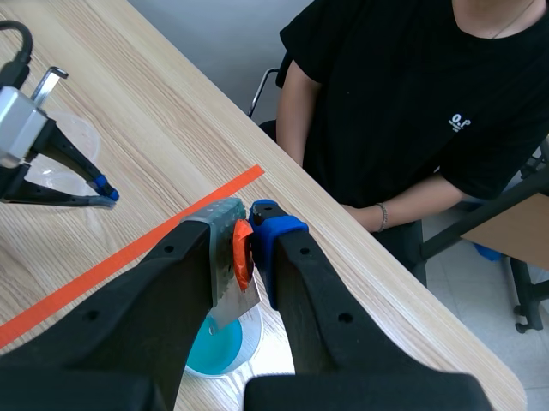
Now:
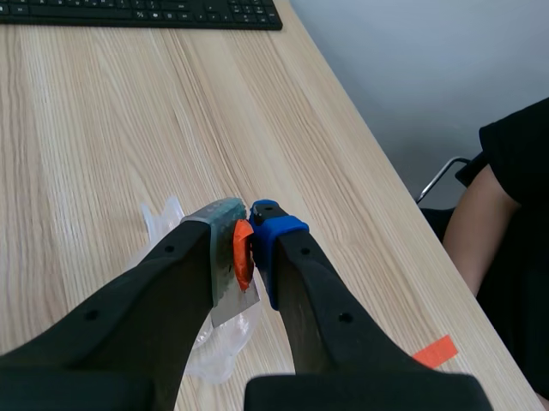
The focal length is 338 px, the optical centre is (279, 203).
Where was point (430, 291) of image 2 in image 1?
[241, 144]
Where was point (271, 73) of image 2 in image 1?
[90, 24]
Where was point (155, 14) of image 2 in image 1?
out of view
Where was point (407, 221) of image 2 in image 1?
[219, 106]
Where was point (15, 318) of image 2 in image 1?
out of view
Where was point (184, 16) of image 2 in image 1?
out of view
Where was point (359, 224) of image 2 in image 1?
[184, 114]
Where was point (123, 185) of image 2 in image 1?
out of view
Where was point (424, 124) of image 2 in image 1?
[245, 52]
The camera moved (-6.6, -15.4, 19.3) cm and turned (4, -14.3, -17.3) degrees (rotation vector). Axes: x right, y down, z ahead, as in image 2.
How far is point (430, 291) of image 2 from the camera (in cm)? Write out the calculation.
In image 1: (241, 144)
Lens distortion: small
Without the rotation = (241, 144) rotated by (-4, 14.3, 17.3) degrees = (340, 172)
Disparity in y = 172 - 291 = -119 px
Pixels from centre = 172 - 203 = -31 px
Depth = (focal length · move down - pixels from centre · move ahead) / disparity = (338 · (-15.4) - (-31) · 19.3) / (-119) = (-5205.2 - (-598.3)) / (-119) = -4606.9 / (-119) = 38.7 cm
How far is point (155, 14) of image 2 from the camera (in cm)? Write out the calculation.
In image 1: out of view, so can't triangulate
Depth by eye ≈ 44.9 cm
